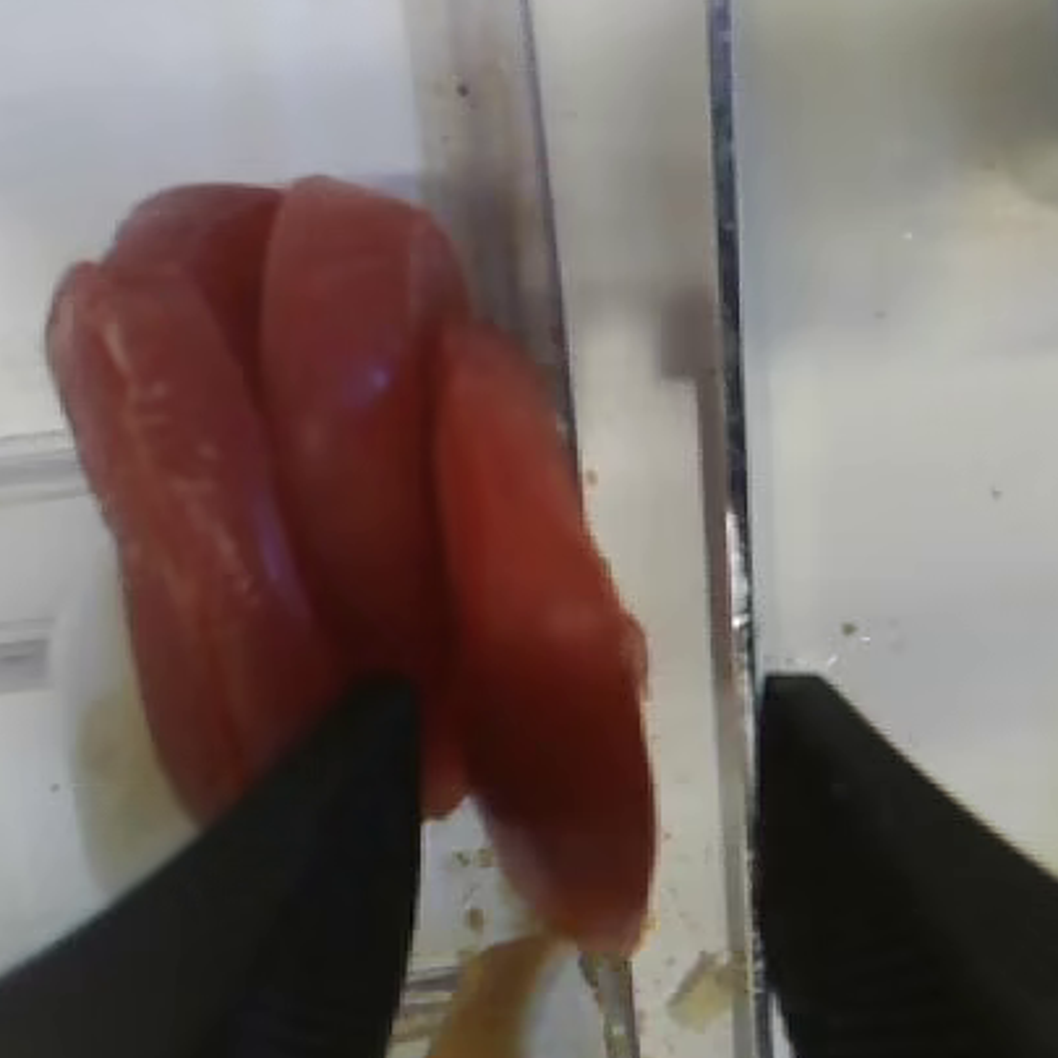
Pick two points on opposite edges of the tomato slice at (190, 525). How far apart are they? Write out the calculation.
Actual size ≈ 1.6 cm
Edges: (119, 549), (276, 498)
Apparent size = √((276 − 119)² + (549 − 498)²) = 165 px
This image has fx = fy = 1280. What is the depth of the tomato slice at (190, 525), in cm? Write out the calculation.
Distance = focal length × actual size / apparent size = 1280 × 1.6 / 165 = 12.4 cm
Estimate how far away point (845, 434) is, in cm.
18.8
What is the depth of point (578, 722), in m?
0.115
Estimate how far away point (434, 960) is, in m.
0.216
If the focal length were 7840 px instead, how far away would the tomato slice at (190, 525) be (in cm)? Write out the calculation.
Distance = focal length × actual size / apparent size = 7840 × 1.6 / 165 = 76.0 cm
